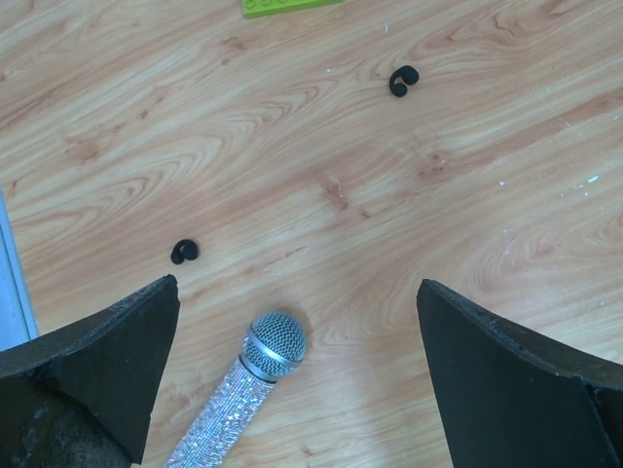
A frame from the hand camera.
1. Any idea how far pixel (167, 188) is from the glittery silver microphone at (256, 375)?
Straight line: 19.7cm.
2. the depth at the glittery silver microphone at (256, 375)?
Approximately 32.7cm.
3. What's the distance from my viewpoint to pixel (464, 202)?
The depth is 35.9cm.
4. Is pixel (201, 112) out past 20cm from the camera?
Yes.
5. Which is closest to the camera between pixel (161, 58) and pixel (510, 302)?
It looks like pixel (510, 302) is nearer.
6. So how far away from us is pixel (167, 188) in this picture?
I'd estimate 40.4cm.
